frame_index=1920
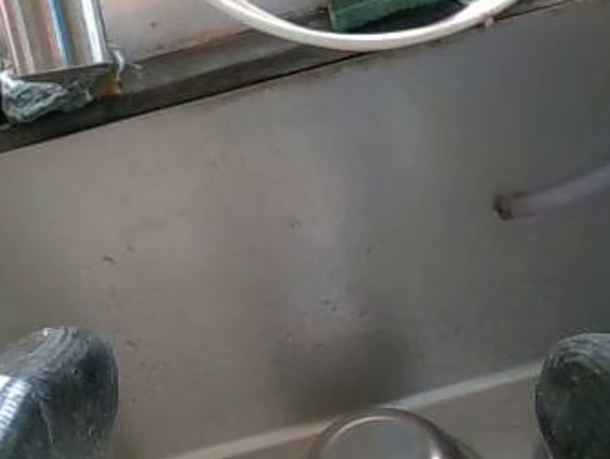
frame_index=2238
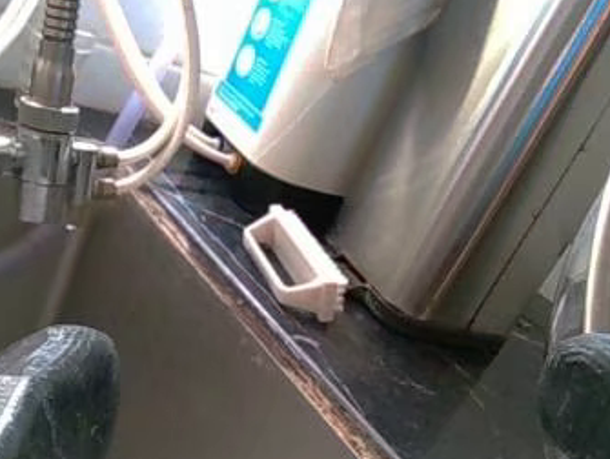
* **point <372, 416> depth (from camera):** 0.315 m
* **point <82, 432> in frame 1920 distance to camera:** 0.085 m
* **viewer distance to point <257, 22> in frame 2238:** 0.463 m
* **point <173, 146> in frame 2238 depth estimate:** 0.380 m
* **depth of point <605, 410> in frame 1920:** 0.086 m
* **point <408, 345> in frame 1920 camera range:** 0.434 m
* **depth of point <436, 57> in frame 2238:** 0.415 m
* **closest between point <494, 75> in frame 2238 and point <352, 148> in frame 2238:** Point <494, 75> in frame 2238
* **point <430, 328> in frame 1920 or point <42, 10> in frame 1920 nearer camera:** Point <42, 10> in frame 1920
